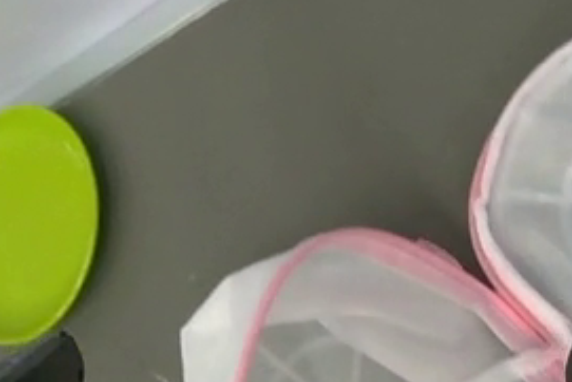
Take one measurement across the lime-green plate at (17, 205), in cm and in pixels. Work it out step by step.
Physical size ≈ 15.0 cm
Opposite edges: (15, 106), (15, 342)
Apparent size = 342 - 106 = 236 px
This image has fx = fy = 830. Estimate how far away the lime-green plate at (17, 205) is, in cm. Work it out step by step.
Distance = focal length × physical size / apparent size = 830 × 15.0 / 236 = 52.8 cm
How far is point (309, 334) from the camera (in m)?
0.425
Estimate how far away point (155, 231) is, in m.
0.483
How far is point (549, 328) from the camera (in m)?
0.345
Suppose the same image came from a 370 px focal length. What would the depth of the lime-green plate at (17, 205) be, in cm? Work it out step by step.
Distance = focal length × physical size / apparent size = 370 × 15.0 / 236 = 23.5 cm
